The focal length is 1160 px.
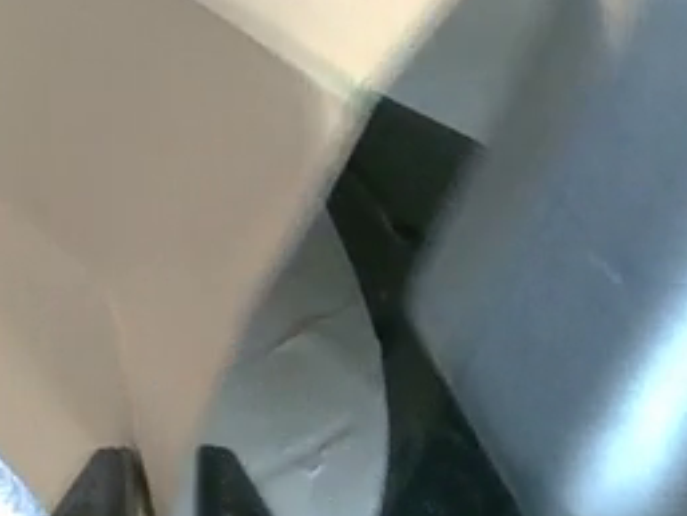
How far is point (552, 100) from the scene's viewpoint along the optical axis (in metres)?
0.078

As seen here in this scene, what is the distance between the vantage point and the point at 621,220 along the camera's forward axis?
0.230 ft

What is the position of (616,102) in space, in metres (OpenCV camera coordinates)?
(0.016, -0.009, 0.072)

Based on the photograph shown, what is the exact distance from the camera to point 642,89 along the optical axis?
0.229 feet

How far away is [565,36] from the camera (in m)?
0.078

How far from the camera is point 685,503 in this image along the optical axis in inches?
2.82

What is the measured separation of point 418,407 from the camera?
0.156 metres

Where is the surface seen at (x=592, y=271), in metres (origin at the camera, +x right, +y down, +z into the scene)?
(0.014, 0.001, 0.072)

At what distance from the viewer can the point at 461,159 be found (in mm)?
222

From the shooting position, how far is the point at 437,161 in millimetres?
215

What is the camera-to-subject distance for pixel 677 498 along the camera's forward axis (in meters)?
0.071
